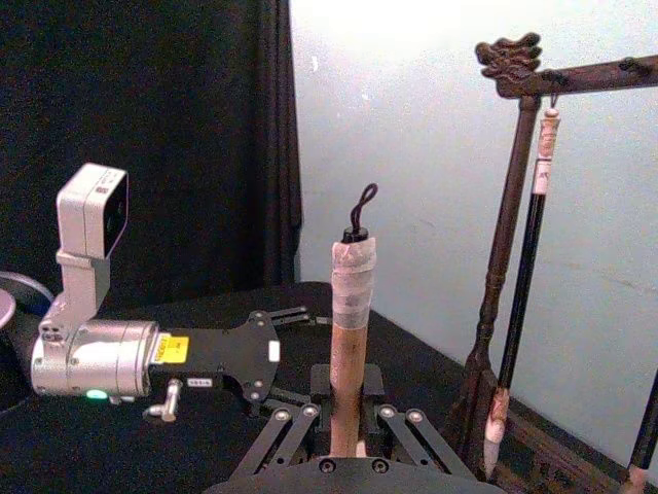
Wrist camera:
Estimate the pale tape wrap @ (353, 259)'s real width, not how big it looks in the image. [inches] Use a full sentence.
The width of the pale tape wrap @ (353, 259) is 0.5 inches.
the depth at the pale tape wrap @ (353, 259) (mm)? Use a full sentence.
From the lens, the pale tape wrap @ (353, 259) is about 117 millimetres away.
